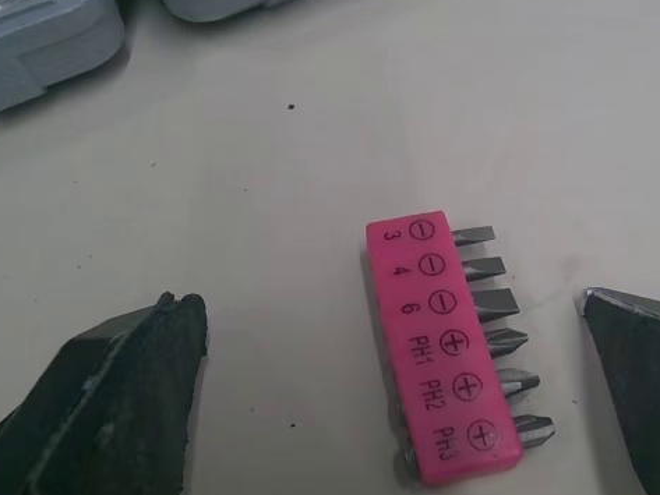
Query: Which sits further from the lens, point (x=575, y=246) or point (x=109, y=24)?
[1] point (x=575, y=246) [2] point (x=109, y=24)
Result: [2] point (x=109, y=24)
Query: How far from point (x=109, y=24) is point (x=575, y=246)?
[1] 23 centimetres [2] 12 centimetres
Result: [2] 12 centimetres
Query: Could you work out the distance between point (x=198, y=69) and point (x=366, y=229)?
[1] 1 centimetre [2] 2 centimetres [3] 4 centimetres [4] 7 centimetres
Result: [4] 7 centimetres
